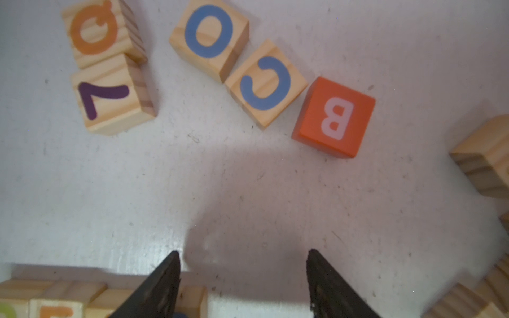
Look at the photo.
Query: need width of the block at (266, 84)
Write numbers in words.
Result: three centimetres
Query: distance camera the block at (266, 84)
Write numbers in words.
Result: nine centimetres
